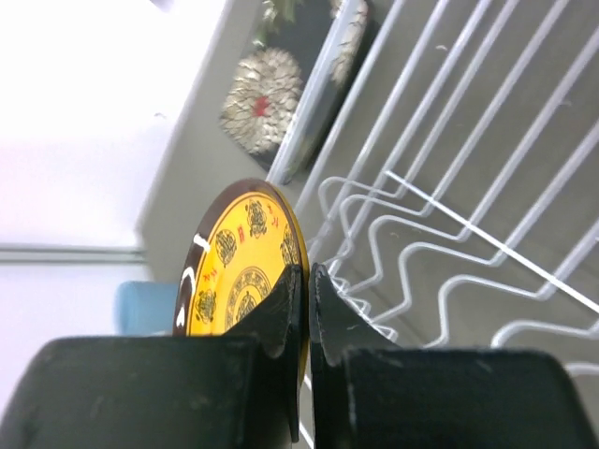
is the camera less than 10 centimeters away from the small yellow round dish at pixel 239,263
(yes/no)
no
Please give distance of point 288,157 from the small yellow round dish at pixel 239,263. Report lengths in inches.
8.2 inches
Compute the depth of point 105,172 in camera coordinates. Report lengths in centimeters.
67.0 centimeters
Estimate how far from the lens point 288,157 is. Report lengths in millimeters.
400 millimeters
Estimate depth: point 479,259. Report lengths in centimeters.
25.3 centimeters
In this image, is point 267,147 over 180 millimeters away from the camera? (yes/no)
yes
